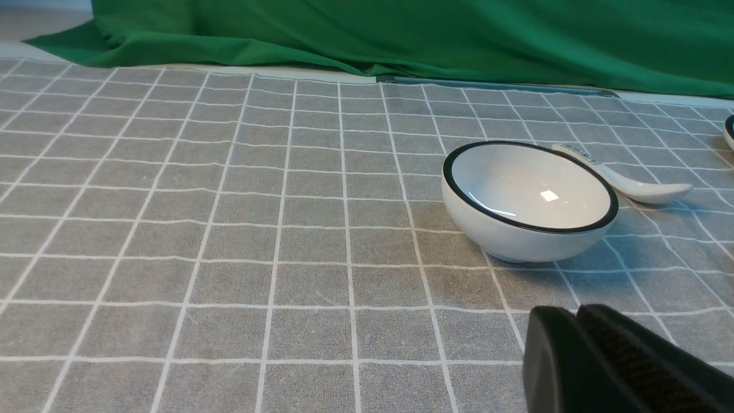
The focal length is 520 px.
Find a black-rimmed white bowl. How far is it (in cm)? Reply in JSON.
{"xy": [531, 204], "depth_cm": 37.2}
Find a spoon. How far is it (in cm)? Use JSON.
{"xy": [645, 193], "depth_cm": 42.3}
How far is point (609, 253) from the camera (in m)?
0.37
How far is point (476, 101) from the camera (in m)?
0.57
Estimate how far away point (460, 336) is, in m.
0.29
